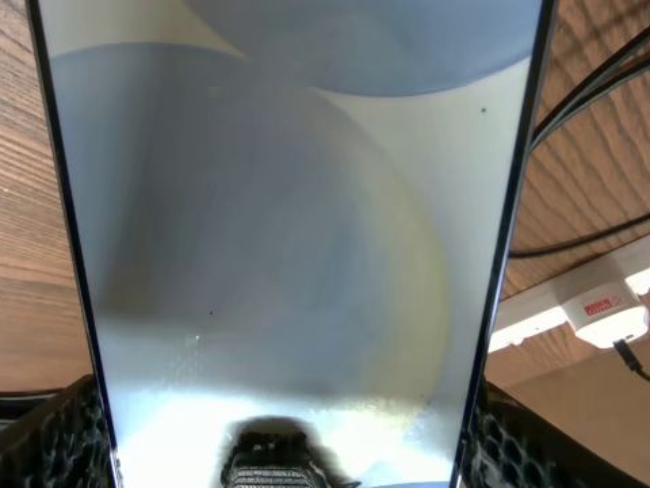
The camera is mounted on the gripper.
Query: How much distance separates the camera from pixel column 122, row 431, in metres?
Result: 0.086 m
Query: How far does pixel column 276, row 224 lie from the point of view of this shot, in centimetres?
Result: 7.2 cm
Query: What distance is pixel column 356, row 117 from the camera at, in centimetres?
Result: 6.7 cm
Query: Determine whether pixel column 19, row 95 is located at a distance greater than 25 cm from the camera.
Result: no
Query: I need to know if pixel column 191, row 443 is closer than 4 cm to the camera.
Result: no
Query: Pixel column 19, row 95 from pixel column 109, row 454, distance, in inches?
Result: 4.9 in
